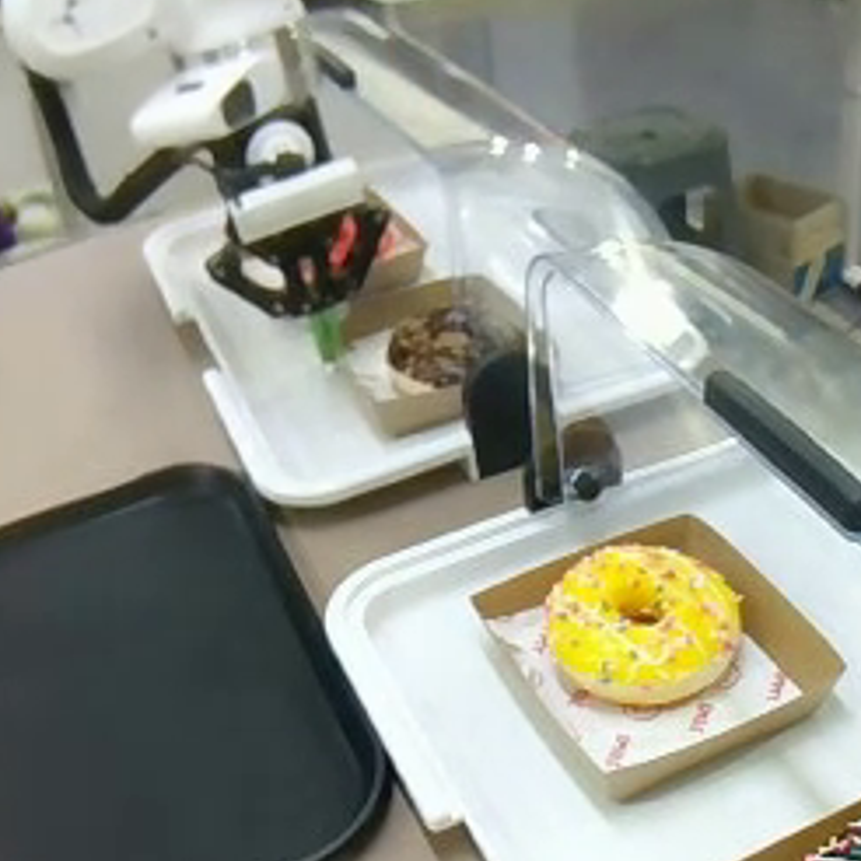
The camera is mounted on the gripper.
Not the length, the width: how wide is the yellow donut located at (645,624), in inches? 3.5 in
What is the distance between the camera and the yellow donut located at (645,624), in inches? 24.2 in
